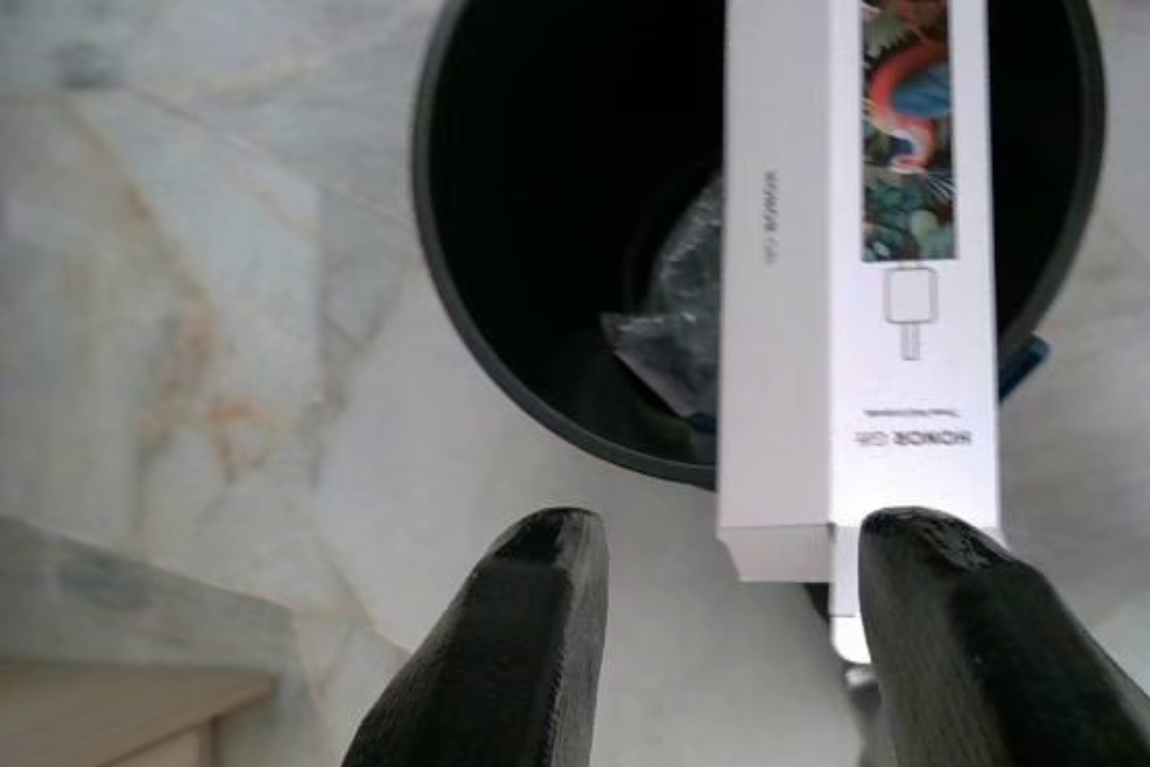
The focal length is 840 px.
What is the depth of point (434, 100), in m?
0.363
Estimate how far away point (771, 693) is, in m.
0.641
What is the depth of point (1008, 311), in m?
0.368
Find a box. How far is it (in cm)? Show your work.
Pixel: (858, 260)
Endpoints: (724, 320), (995, 320)
Apparent size = 995 − 724 = 271 px
True size ≈ 10.5 cm
Depth = focal length × true size ÷ apparent size = 840 × 10.5 ÷ 271 = 32.5 cm
